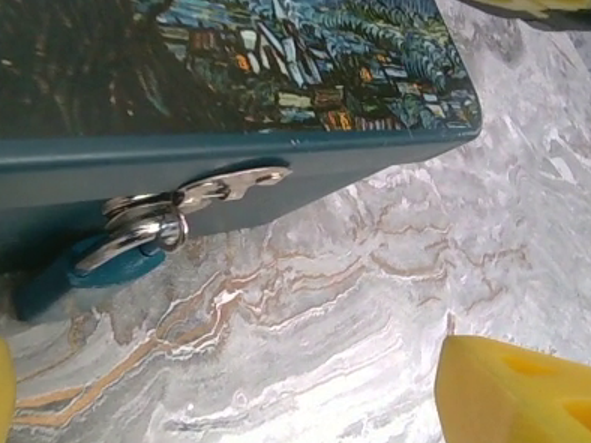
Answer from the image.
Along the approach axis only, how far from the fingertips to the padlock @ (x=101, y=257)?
0.021 metres
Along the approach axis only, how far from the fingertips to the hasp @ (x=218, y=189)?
0.015 metres
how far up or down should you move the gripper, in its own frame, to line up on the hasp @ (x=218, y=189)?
0.024 metres up
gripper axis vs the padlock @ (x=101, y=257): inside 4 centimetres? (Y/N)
Y
